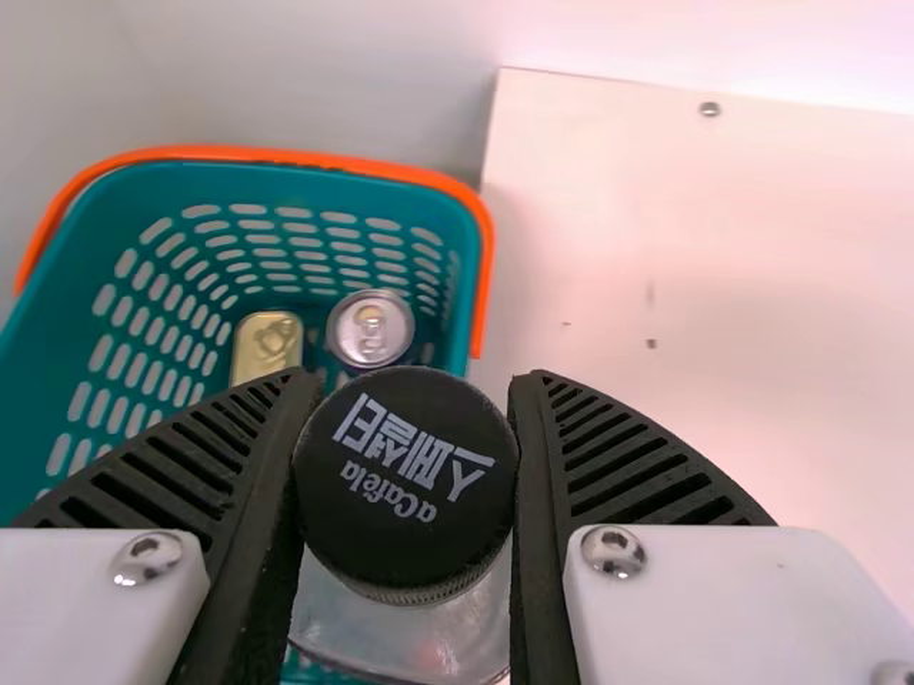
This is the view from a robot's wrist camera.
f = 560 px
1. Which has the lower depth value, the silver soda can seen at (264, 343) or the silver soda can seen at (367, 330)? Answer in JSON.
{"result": "silver soda can seen at (367, 330)"}
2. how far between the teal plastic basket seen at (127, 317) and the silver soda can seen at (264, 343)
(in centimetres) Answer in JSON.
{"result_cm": 10.8}
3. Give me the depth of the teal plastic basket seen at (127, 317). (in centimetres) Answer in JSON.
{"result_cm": 38.6}
